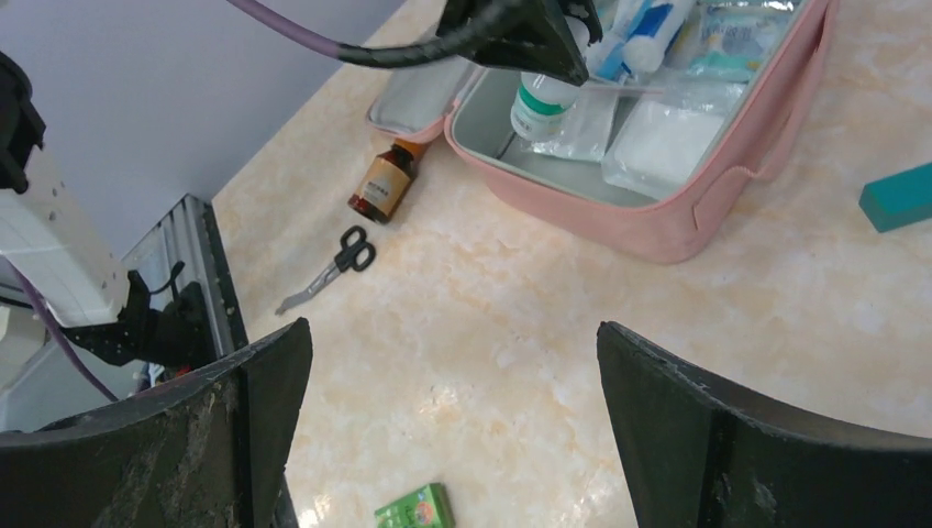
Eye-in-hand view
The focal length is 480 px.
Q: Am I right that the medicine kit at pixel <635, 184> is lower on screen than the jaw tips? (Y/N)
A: N
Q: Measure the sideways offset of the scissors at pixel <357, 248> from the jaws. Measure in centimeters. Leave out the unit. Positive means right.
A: -11.6
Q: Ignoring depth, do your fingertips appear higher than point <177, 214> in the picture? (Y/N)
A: N
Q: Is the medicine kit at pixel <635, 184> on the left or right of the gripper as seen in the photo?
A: right
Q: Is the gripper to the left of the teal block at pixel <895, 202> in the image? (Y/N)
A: Y
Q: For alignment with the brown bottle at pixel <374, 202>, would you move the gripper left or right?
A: left
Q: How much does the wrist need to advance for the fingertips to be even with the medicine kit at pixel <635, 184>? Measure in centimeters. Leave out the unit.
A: 21.4
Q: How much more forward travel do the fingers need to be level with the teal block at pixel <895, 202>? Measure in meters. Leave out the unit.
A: 0.130
